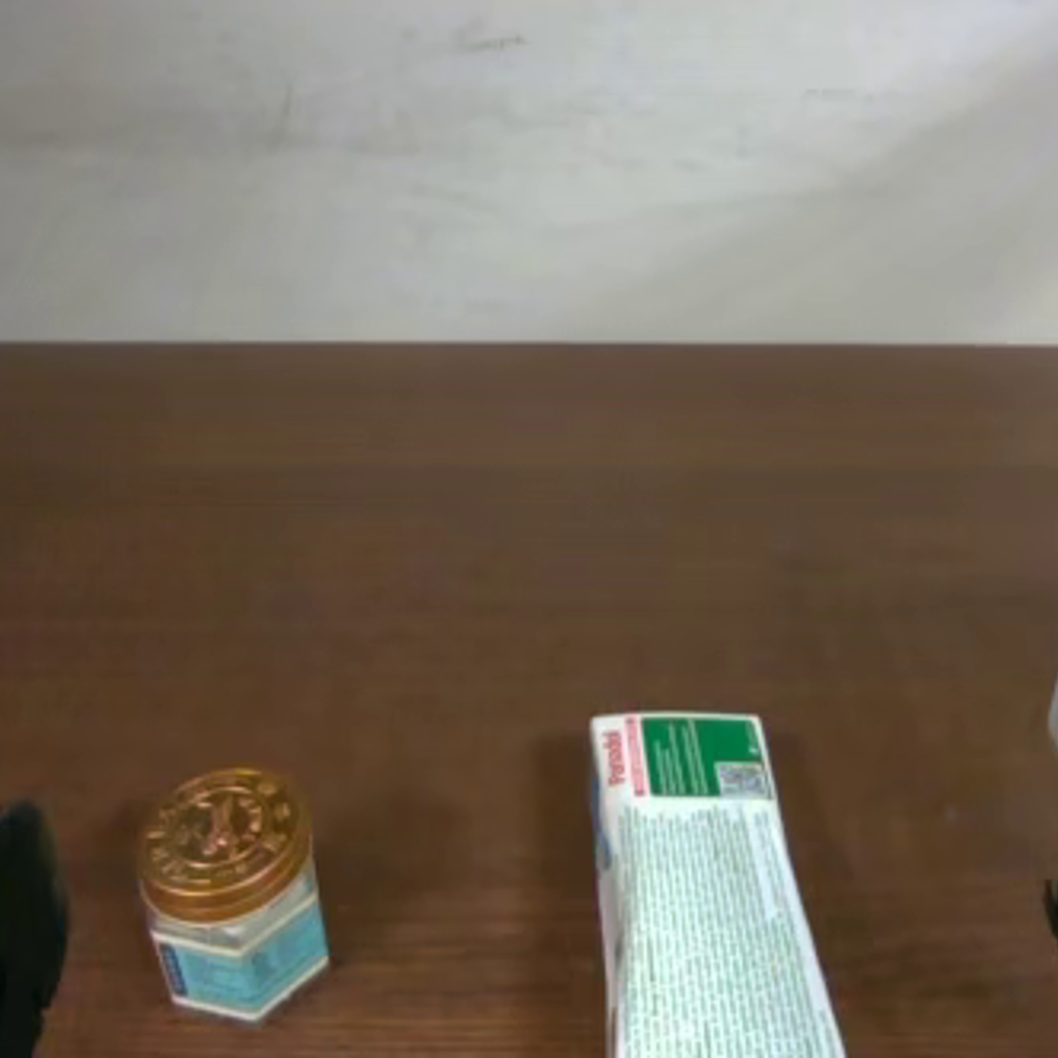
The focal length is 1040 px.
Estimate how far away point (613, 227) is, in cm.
59.8
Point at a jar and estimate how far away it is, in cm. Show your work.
Pixel: (231, 887)
Endpoints: (147, 908), (314, 886)
Size in pixels = √((314 − 147)² + (908 − 886)²) = 168 px
True size ≈ 3.8 cm
Depth = focal length × true size ÷ size in pixels = 1040 × 3.8 ÷ 168 = 23.5 cm
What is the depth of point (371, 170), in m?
0.583
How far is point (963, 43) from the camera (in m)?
0.546
